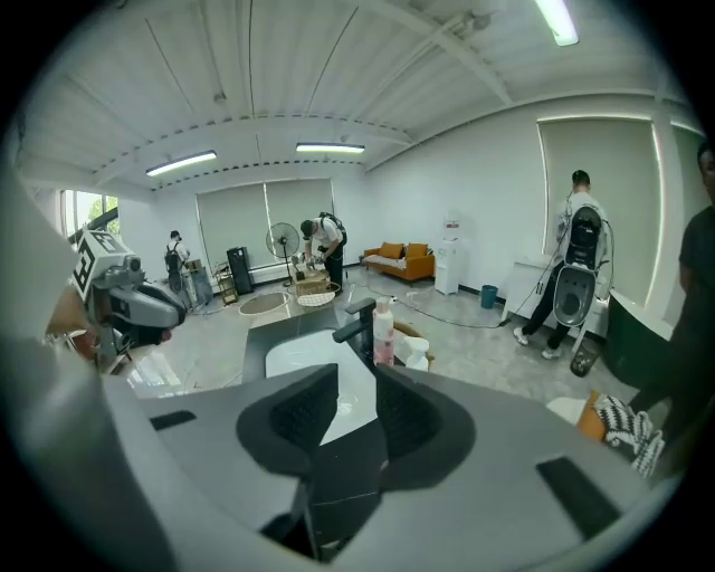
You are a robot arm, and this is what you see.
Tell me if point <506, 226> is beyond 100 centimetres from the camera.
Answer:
yes
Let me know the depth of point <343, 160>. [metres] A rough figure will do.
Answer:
3.71 metres
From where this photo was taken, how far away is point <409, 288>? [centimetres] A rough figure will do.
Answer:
293 centimetres
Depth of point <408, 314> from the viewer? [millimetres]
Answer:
2130 millimetres
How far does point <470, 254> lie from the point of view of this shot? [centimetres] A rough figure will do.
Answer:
237 centimetres
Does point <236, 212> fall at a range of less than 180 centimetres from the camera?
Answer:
no
